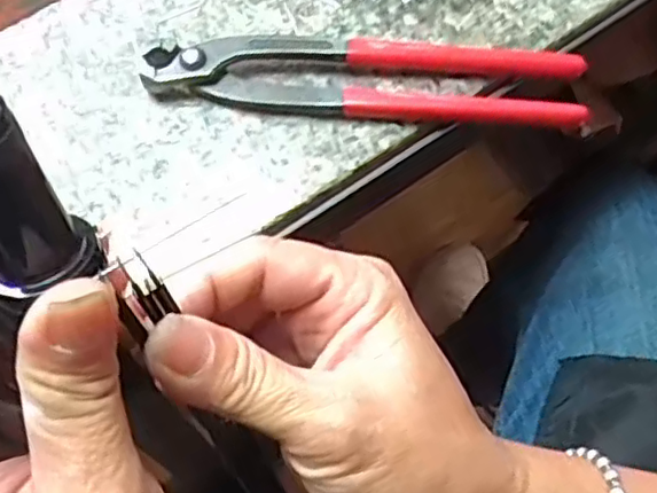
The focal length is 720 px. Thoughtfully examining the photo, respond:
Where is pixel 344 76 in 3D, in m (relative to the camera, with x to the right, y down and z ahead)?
(0.008, -0.080, 0.339)

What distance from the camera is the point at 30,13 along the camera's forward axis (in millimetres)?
357

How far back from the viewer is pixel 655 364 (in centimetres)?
42.0

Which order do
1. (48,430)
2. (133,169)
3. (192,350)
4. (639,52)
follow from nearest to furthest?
1. (48,430)
2. (192,350)
3. (133,169)
4. (639,52)

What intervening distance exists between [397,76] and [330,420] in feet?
0.67

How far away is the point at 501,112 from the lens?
32.4 centimetres

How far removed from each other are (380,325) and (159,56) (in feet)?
0.63

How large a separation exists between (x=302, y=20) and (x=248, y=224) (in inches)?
4.32

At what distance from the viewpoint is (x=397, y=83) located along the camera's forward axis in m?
0.34

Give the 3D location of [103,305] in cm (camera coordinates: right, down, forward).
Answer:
(-4.5, 1.2, 14.5)

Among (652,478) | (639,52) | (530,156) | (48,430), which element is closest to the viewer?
(48,430)

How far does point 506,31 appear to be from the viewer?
0.35 metres

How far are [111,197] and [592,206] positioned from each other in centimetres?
31.9

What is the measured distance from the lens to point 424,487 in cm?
18.7

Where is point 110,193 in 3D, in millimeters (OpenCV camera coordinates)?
(-96, -23, 320)

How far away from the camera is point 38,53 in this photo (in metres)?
0.35

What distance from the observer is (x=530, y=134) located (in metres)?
1.06

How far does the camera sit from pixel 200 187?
31.9 cm

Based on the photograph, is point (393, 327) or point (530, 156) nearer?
point (393, 327)

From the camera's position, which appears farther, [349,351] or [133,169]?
[133,169]

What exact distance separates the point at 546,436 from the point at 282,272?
289 millimetres

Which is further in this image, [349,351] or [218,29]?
[218,29]

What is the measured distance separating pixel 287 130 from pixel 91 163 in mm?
89
